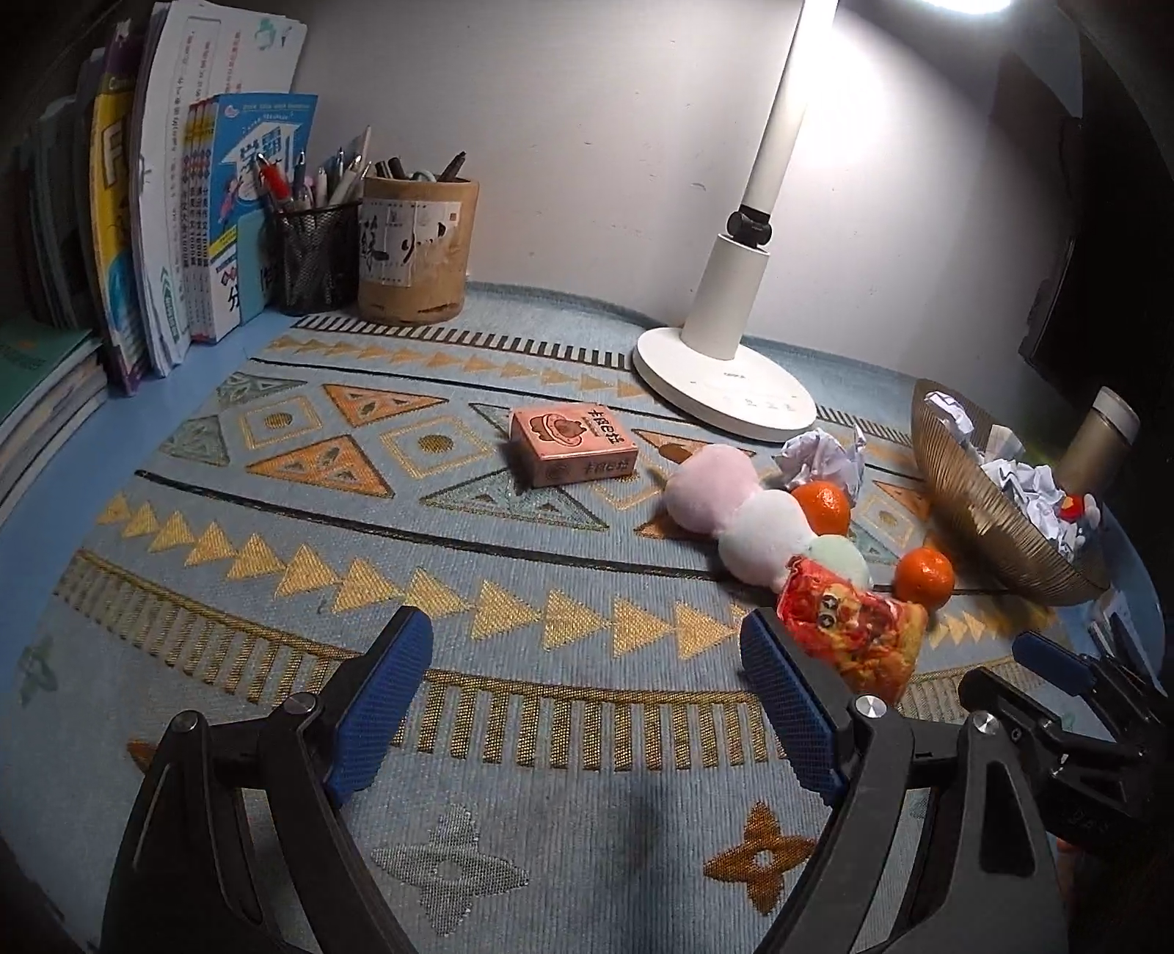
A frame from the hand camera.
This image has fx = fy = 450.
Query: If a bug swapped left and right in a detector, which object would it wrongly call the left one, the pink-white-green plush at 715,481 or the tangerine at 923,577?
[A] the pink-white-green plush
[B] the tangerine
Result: [B] the tangerine
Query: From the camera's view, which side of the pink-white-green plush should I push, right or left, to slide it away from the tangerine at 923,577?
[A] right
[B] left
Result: [A] right
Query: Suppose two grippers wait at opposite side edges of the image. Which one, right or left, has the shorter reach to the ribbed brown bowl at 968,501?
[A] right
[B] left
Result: [A] right
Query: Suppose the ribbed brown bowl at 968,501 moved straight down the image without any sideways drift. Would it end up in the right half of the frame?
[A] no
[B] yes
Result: [B] yes
